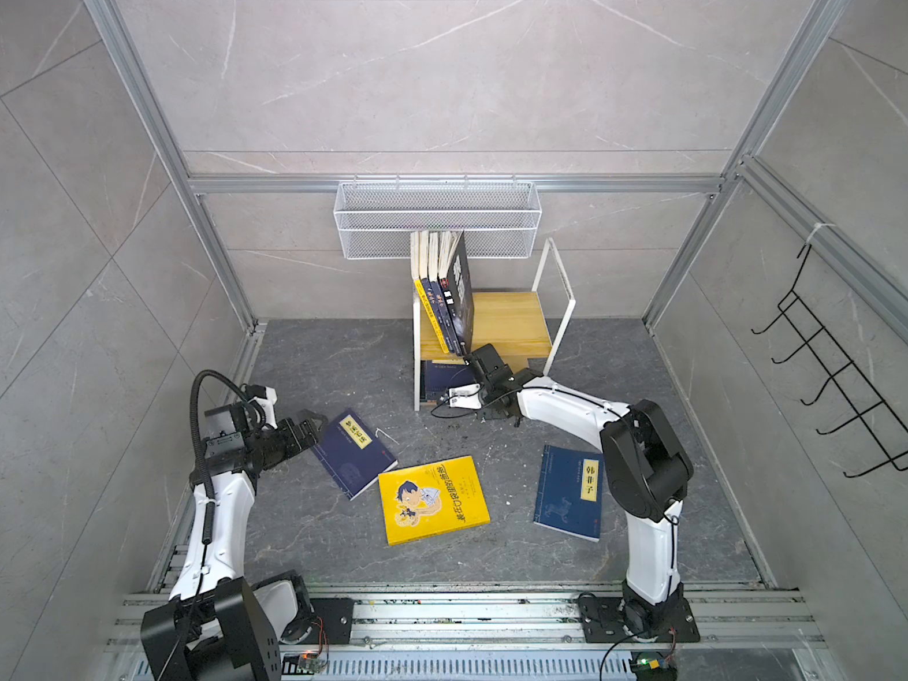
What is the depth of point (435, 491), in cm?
89.0
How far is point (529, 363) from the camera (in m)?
1.095
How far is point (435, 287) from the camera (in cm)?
73.3
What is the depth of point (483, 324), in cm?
94.3
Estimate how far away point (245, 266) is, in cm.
112.9
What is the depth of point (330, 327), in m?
1.221
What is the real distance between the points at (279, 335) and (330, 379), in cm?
23.2
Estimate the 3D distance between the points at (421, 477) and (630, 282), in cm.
79.3
